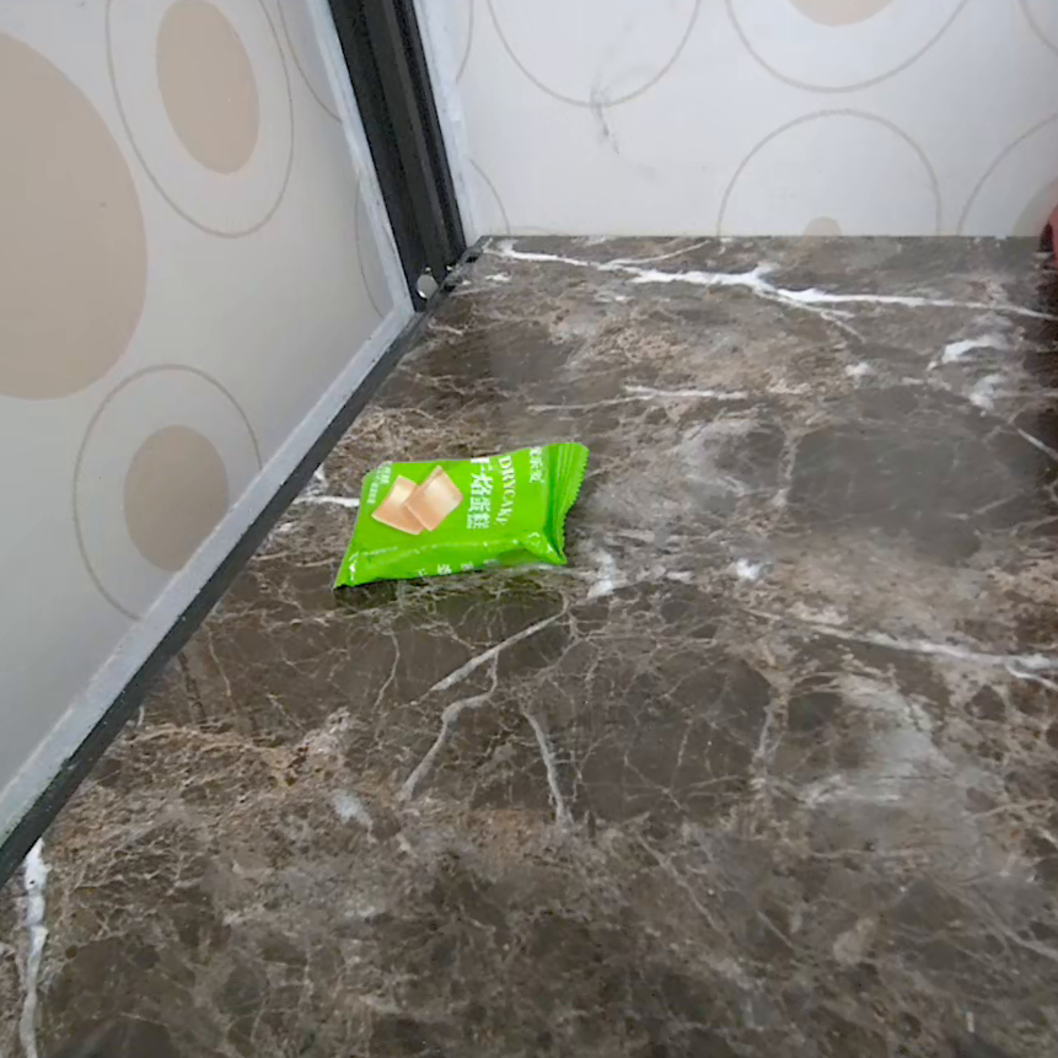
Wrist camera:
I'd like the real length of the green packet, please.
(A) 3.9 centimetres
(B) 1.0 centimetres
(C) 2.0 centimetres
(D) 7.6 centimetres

D

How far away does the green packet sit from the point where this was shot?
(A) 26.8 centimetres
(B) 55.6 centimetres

A

